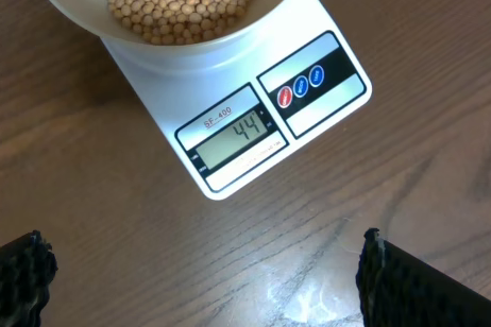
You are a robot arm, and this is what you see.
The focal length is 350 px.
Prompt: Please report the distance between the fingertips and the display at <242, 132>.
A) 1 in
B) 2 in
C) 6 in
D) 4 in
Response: C)

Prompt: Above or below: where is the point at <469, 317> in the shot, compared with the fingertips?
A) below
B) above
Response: A)

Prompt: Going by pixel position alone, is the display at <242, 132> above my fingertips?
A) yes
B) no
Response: A)

